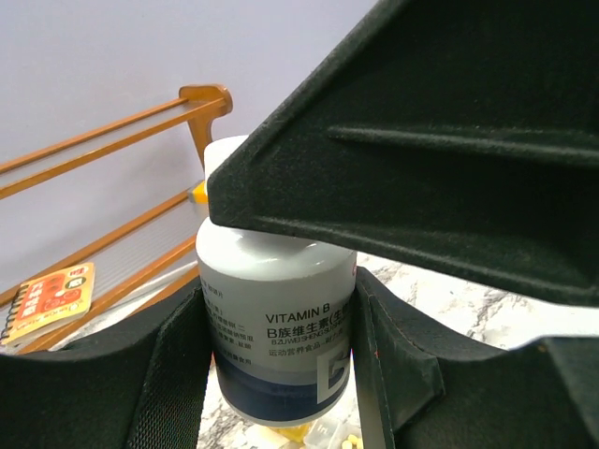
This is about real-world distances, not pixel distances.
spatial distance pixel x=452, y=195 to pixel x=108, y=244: 517 mm.
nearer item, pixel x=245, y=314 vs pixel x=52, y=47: Pixel x=245, y=314.
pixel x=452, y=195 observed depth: 66 mm.
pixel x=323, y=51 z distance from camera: 669 mm.
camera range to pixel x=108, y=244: 493 mm.
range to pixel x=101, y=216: 582 mm.
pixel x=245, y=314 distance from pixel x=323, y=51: 668 mm.
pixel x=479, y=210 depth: 65 mm.
